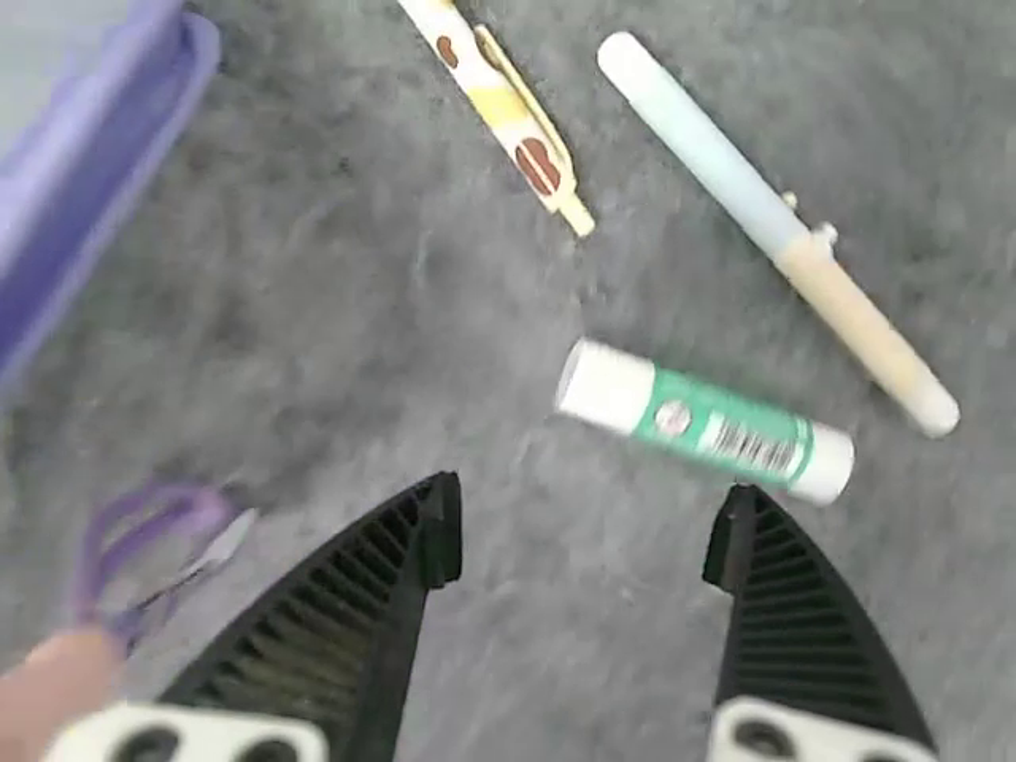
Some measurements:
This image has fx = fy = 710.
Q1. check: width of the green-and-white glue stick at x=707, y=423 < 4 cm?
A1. yes

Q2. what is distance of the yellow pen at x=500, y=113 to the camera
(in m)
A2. 0.200 m

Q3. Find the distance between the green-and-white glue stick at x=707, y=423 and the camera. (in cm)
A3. 20.2 cm

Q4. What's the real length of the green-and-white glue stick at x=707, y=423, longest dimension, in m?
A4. 0.089 m

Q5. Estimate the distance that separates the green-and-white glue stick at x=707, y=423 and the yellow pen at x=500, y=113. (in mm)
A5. 104 mm

